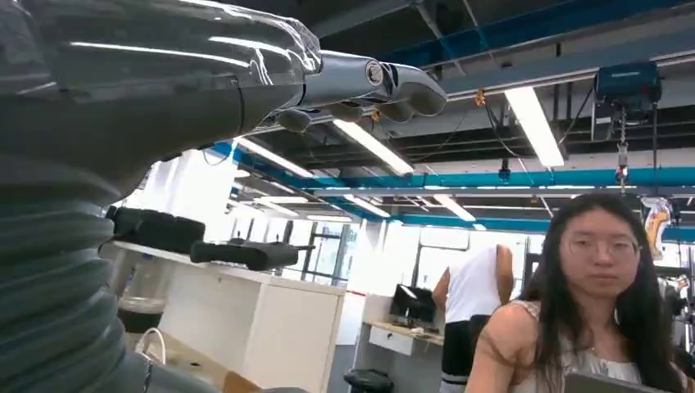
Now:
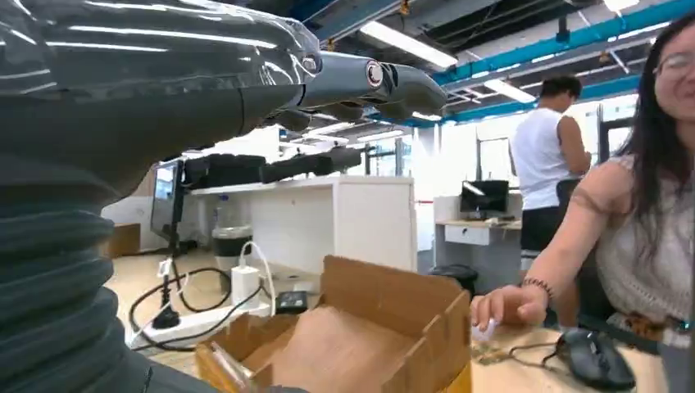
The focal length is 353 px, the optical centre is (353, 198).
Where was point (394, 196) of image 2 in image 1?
[321, 305]
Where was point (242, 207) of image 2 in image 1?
[164, 269]
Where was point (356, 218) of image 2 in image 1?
[277, 322]
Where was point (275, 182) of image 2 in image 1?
[205, 262]
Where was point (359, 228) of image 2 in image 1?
[277, 333]
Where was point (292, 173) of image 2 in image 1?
[225, 259]
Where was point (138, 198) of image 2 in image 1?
hidden
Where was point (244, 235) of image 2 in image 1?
[154, 311]
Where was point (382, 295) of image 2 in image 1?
out of view
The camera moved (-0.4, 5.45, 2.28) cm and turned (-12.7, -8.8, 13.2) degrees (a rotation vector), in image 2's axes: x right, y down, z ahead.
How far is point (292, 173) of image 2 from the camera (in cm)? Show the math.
In image 1: (225, 259)
Lens distortion: small
With the camera's turn undone = (225, 259) rotated by (12.7, 8.8, -13.2) degrees = (293, 200)
Parallax in y = 200 − 173 = 27 px
Pixels from centre = 200 − 198 = 2 px
Depth = (focal length × move down − pixels from centre × move ahead) ÷ parallax = (353 × 5.45 − 2 × 2.28) ÷ 27 = (1923.85 − 4.56) ÷ 27 = 1919.29 ÷ 27 = 71.1 cm
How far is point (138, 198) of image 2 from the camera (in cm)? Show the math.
In image 1: hidden, so can't triangulate
Depth ≈ 159.4 cm
